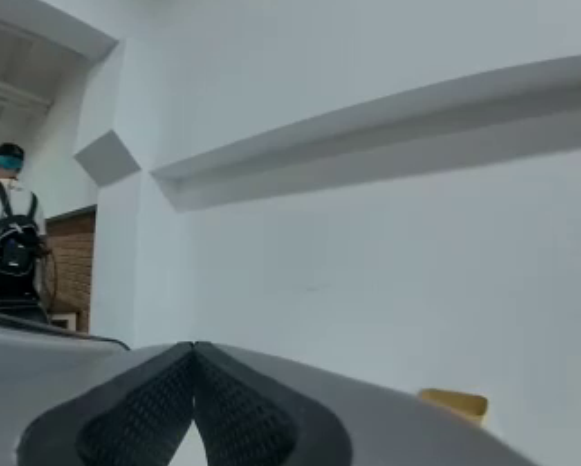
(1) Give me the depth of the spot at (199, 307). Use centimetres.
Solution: 103.1cm
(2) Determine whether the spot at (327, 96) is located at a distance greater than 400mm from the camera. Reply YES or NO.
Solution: YES
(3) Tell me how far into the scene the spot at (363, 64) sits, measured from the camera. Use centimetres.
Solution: 68.6cm
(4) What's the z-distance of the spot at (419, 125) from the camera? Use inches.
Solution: 30.4in
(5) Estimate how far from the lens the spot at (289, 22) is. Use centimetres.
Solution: 79.3cm
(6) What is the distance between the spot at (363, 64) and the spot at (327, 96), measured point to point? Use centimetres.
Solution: 13.3cm
